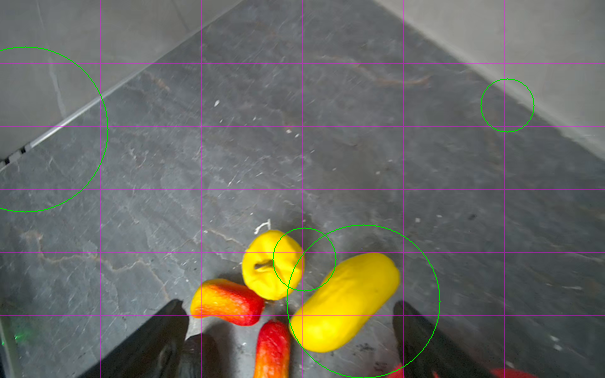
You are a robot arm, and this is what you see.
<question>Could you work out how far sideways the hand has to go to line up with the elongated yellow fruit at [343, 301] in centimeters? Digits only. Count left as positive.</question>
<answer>-5</answer>
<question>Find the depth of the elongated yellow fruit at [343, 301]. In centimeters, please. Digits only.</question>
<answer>21</answer>
